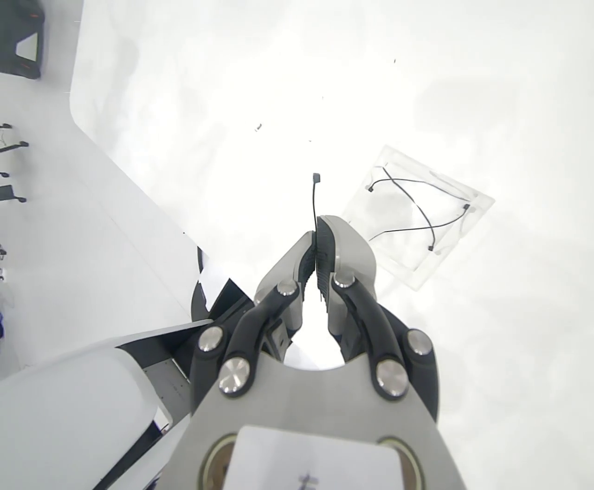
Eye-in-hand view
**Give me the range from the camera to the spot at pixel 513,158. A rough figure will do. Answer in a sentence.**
The spot at pixel 513,158 sits about 176 millimeters away.

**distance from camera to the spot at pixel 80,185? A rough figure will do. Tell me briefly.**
Roughly 1751 millimeters from the viewpoint.

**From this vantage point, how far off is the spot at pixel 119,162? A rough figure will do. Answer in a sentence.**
That's 390 millimeters.

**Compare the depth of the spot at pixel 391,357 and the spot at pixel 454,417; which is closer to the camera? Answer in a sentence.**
The spot at pixel 391,357 is the nearer one.

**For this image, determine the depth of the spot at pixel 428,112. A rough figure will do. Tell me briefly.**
Maybe 196 millimeters.

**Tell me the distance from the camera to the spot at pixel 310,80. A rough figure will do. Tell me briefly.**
Approximately 238 millimeters.

